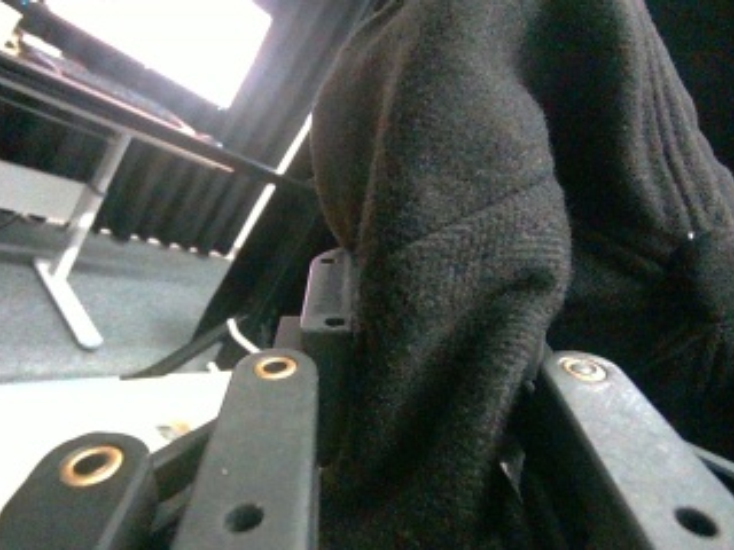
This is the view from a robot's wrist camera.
### the depth at the point at (450, 429)?
0.073 m.

### the depth at the point at (143, 198)?
2.440 m.

### the depth at the point at (19, 271)?
1.717 m.

### the depth at the point at (634, 434)?
0.062 m.

### the depth at the point at (395, 264)?
0.075 m.

